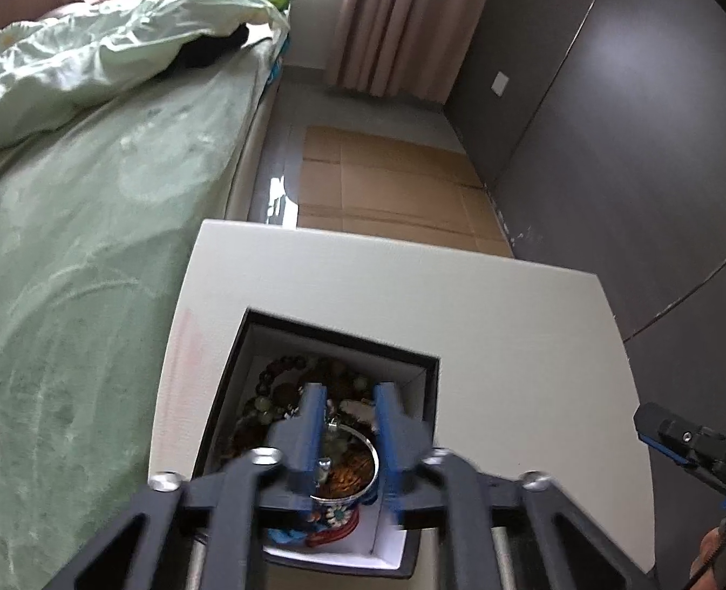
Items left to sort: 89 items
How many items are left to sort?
There are 89 items left to sort.
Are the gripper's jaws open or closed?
Partly open
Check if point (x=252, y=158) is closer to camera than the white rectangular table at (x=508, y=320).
no
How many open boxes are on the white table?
One box
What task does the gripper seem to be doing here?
It seems to be picking up or putting down jewellery in an open box.
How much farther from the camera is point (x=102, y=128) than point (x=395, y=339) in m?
about 0.061 metres
